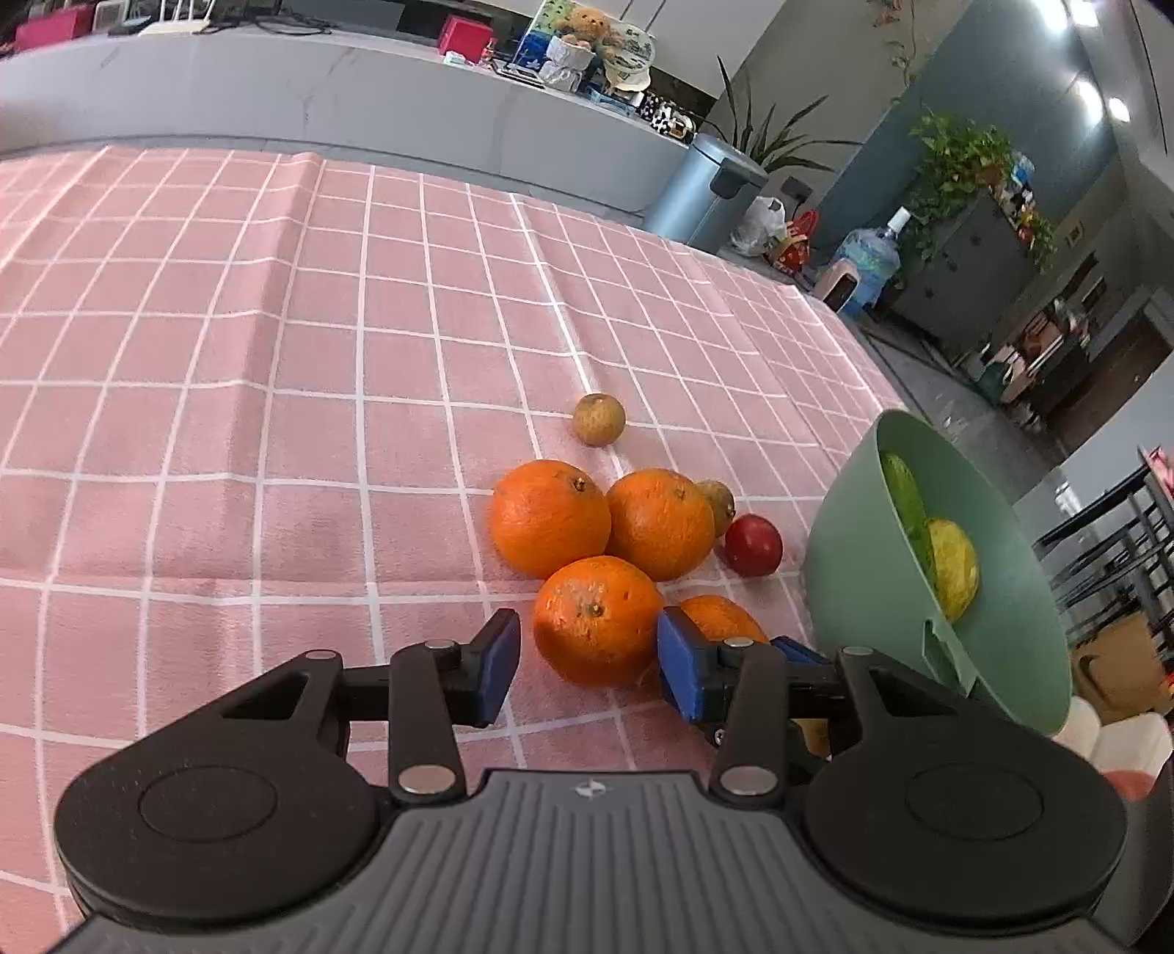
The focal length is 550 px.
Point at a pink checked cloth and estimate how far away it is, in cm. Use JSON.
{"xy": [275, 379], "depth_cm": 19.7}
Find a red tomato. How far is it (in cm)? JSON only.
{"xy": [752, 538], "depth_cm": 24.3}
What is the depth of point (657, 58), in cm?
139.5
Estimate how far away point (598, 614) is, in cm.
15.7
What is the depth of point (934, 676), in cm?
15.9
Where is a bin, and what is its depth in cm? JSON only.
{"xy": [715, 183], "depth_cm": 129.4}
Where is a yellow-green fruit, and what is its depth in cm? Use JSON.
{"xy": [955, 561], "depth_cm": 25.1}
